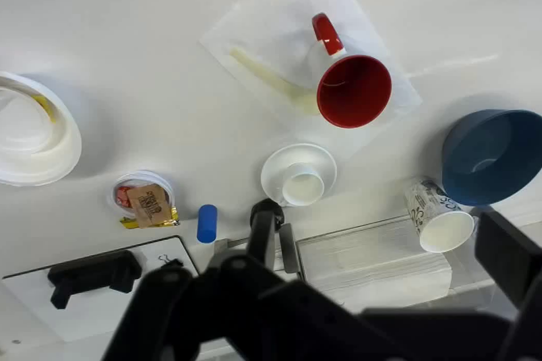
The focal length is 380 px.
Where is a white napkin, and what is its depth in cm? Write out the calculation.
Pixel: (265, 29)
Edges: (269, 111), (366, 16)
Apparent size = sqrt((366 - 269)^2 + (111 - 16)^2) = 136 px
Real size: about 18.0 cm
Distance from the camera = focal length * real size / apparent size = 380 * 18.0 / 136 = 50.3 cm
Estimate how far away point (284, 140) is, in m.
0.579
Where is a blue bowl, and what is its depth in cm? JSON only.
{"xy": [497, 143], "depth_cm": 64.9}
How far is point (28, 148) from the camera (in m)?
0.512
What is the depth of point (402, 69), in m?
0.539
